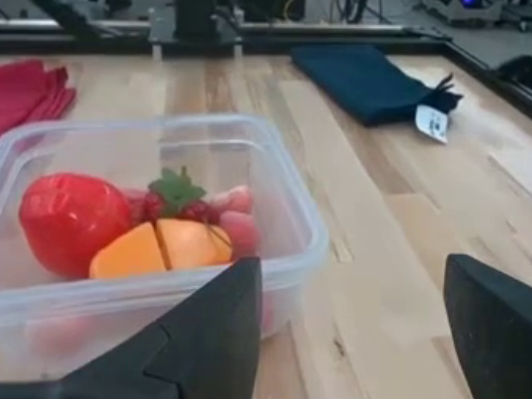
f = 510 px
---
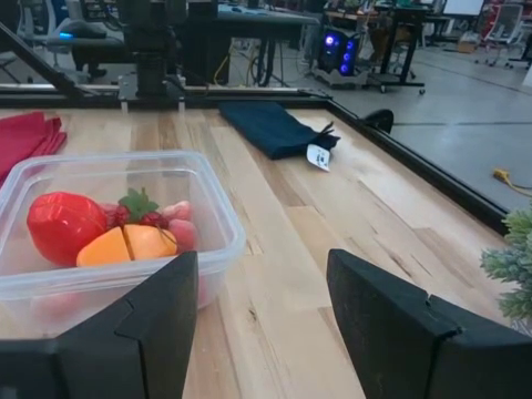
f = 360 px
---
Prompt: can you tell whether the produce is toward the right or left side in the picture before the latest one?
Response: left

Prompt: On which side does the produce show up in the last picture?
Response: left

